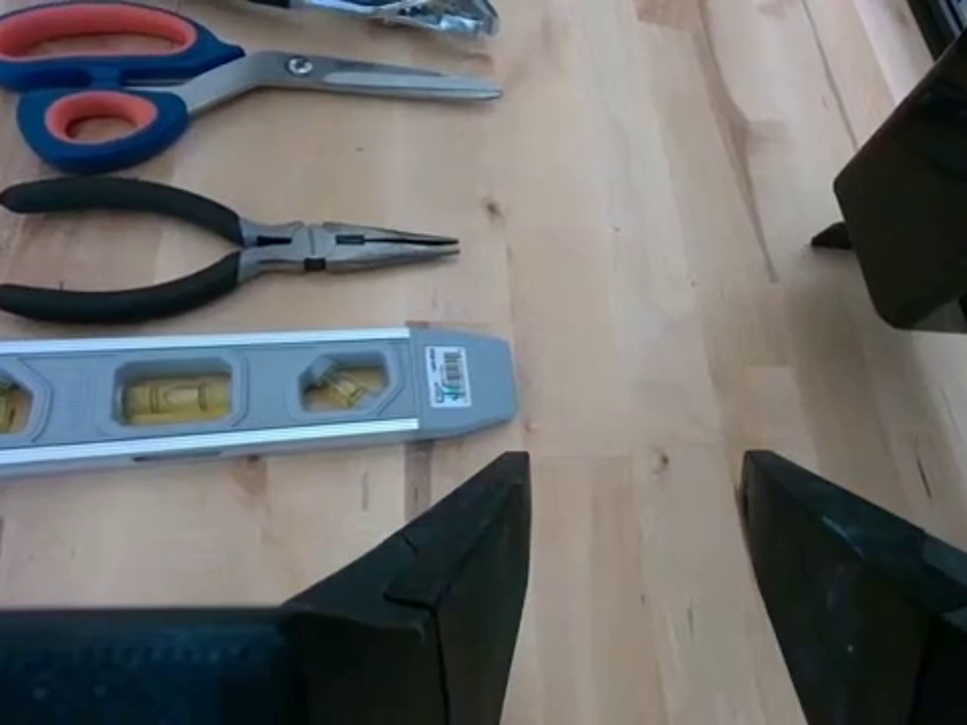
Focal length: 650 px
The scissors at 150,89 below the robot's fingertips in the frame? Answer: No
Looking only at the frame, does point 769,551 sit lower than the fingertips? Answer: Yes
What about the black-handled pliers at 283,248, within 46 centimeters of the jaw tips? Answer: Yes
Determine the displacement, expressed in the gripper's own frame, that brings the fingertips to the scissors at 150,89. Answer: 18.1 centimeters to the left, 6.8 centimeters up, 18.4 centimeters forward
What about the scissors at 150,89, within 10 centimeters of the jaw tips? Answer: No
